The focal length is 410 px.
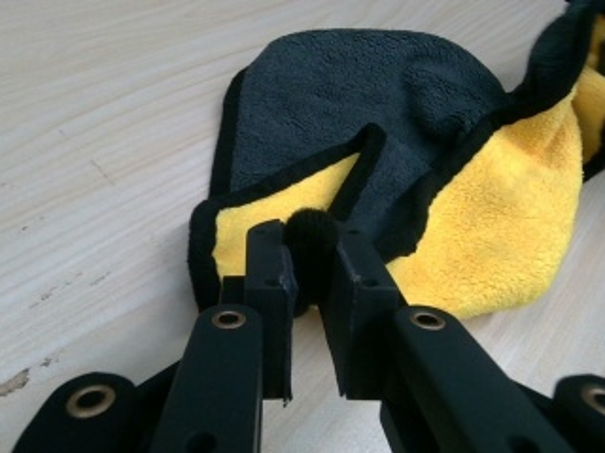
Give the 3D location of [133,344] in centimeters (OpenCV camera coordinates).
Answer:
(-6.3, 4.4, 14.7)

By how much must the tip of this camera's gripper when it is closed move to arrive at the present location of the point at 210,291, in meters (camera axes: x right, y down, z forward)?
(-0.035, 0.018, 0.042)

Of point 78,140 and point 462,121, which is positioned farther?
point 462,121

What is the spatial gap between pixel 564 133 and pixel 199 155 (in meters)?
0.20

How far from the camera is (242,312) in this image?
0.233ft

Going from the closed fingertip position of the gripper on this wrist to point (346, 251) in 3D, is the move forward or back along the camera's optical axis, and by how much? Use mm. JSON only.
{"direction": "back", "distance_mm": 25}

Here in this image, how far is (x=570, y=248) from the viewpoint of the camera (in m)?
0.24

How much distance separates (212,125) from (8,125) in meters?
0.10

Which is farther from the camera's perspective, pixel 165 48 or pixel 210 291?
pixel 165 48

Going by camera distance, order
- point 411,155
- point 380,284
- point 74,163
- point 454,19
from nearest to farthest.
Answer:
1. point 380,284
2. point 74,163
3. point 411,155
4. point 454,19

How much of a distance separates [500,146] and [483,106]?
0.131ft

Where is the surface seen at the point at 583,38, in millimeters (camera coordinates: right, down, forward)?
(143, -97, 223)

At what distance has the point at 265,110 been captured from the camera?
0.23m

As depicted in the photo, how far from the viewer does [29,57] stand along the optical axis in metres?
0.22

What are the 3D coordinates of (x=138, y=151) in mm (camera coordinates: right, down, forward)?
(-83, -38, 200)

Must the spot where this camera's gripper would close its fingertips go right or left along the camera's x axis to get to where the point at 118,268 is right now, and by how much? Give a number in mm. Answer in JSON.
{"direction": "left", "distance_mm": 75}

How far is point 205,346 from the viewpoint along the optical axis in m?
0.06

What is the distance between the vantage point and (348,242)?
0.308ft

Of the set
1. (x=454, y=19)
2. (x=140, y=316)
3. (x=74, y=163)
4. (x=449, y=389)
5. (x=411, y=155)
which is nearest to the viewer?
(x=449, y=389)

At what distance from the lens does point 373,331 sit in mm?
77

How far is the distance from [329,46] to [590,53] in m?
0.15

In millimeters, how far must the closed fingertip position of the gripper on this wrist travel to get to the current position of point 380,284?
39

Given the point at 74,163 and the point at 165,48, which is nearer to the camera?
the point at 74,163

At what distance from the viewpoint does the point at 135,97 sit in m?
0.22

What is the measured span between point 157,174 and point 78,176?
0.04 metres

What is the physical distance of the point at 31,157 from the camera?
0.595ft

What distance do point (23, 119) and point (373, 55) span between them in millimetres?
201
